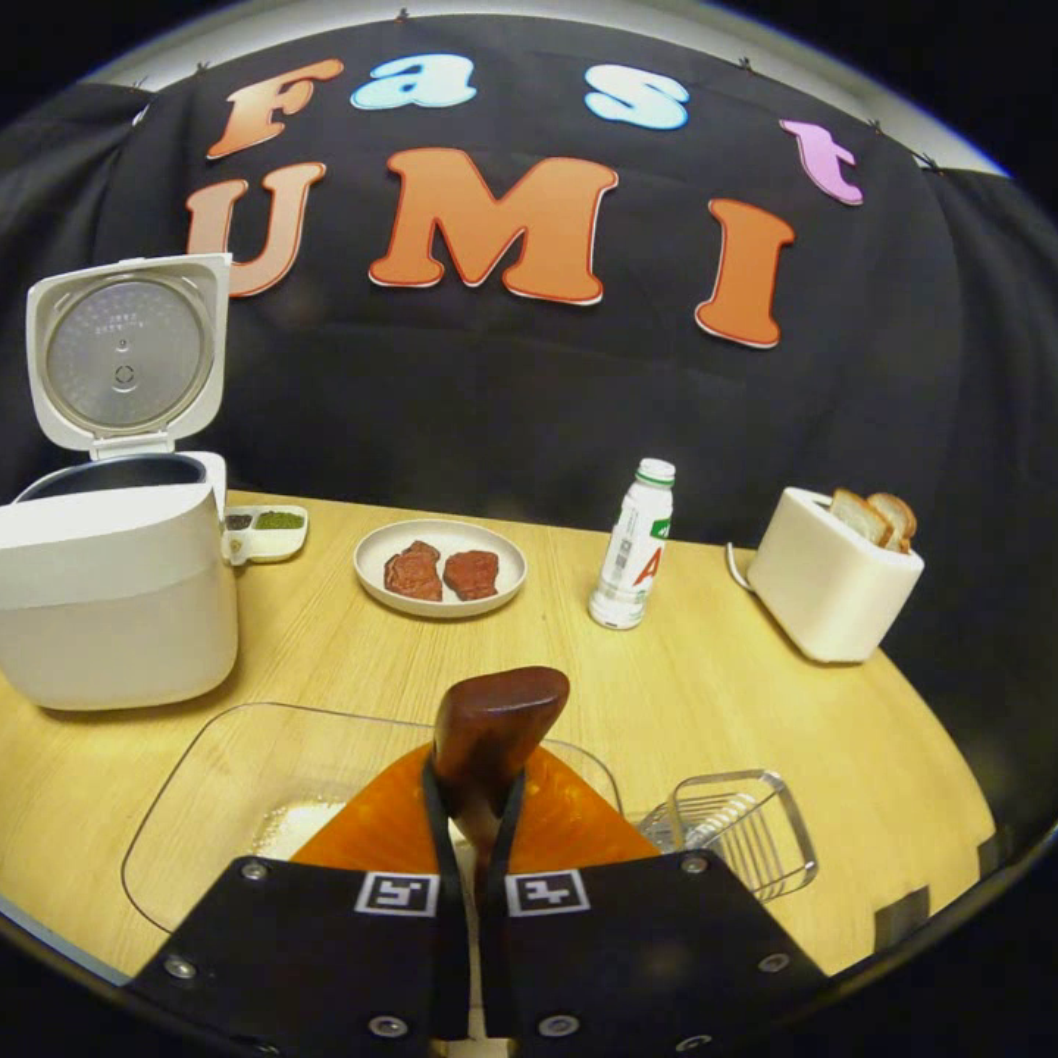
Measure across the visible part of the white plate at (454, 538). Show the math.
True size ≈ 20.8 cm
Opposite edges: (356, 568), (526, 568)
Size in the image = 526 - 356 = 170 px
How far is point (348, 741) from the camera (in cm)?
31.8
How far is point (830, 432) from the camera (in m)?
0.62
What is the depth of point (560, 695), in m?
0.11
